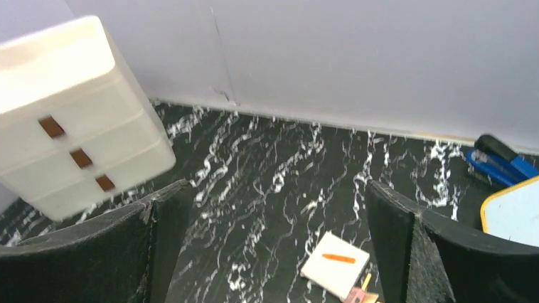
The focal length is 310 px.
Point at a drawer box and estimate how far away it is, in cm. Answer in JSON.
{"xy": [69, 112], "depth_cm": 50.2}
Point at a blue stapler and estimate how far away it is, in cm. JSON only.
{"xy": [497, 160], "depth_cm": 53.3}
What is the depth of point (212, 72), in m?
0.756
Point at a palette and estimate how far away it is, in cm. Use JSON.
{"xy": [337, 264], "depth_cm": 47.2}
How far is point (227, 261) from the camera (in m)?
0.513
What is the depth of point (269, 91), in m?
0.732
